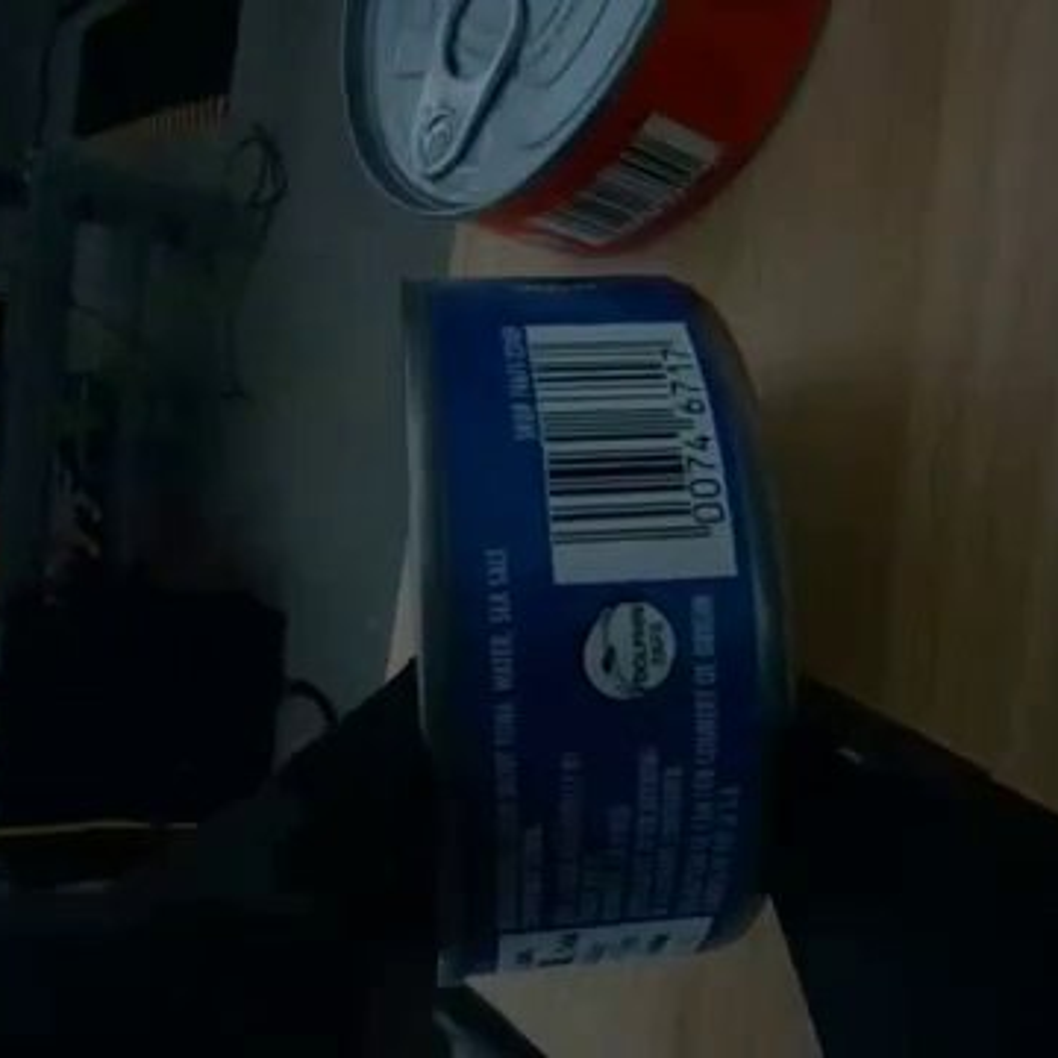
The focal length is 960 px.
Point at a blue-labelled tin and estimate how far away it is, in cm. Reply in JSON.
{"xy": [606, 706], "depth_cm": 8.2}
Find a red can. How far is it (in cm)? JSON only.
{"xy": [562, 119], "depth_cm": 13.5}
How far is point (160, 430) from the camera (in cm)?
239.7
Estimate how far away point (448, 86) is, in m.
0.16
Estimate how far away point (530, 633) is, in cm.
8.1
